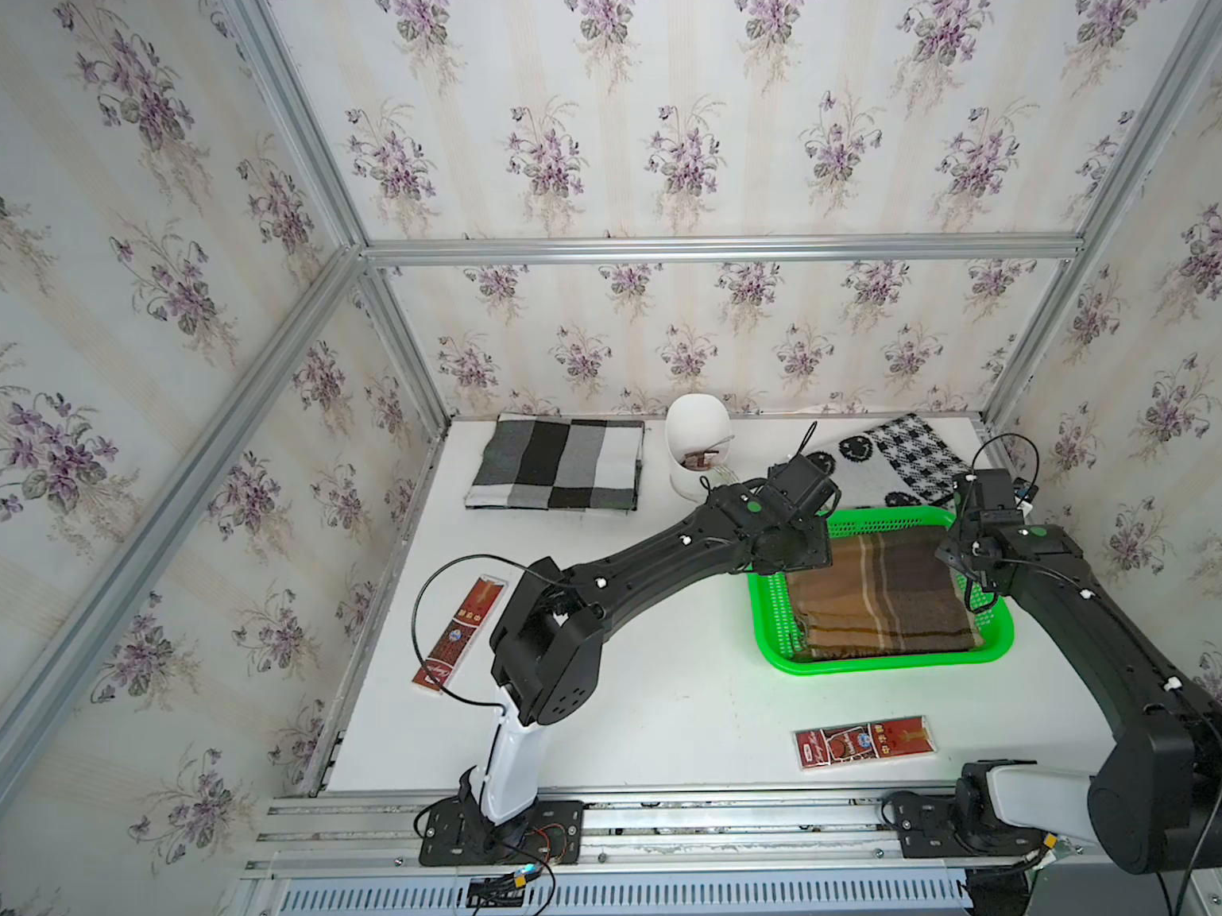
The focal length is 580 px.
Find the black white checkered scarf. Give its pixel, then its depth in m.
(529, 462), 1.122 m
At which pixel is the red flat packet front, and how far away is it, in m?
(902, 736), 0.809 m
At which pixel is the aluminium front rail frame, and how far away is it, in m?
(744, 867), 0.731 m
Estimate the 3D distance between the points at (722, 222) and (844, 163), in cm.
20.7
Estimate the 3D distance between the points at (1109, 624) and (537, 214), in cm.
93.9
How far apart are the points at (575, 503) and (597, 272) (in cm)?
41.4
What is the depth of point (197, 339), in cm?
67.5
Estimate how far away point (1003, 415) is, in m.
1.244
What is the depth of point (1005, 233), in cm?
98.0
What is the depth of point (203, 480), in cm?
63.1
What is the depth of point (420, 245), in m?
0.965
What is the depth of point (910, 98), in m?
0.834
